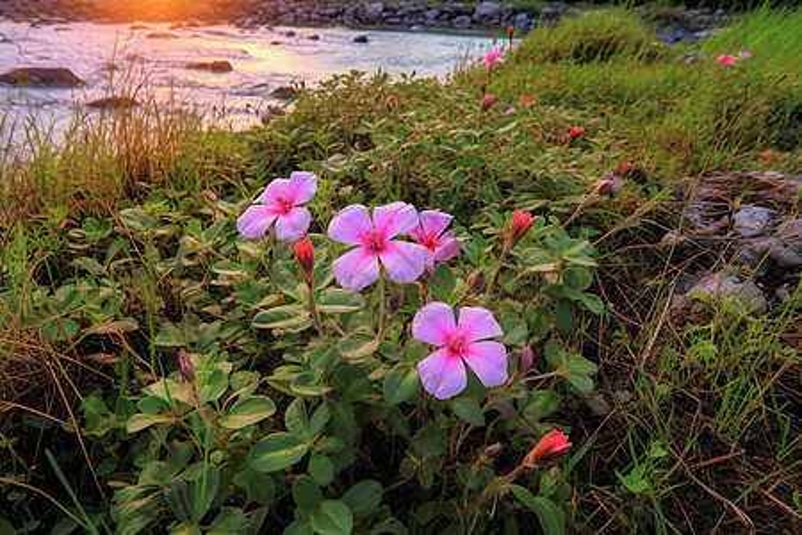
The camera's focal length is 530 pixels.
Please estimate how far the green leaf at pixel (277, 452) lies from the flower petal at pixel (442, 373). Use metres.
about 0.080 m

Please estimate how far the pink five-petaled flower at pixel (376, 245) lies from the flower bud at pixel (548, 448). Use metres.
about 0.112 m

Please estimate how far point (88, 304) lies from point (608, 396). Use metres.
about 0.333 m

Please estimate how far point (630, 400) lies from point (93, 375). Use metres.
about 0.335 m

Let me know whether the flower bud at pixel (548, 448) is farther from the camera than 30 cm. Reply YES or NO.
NO

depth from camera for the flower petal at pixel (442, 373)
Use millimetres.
about 217 mm

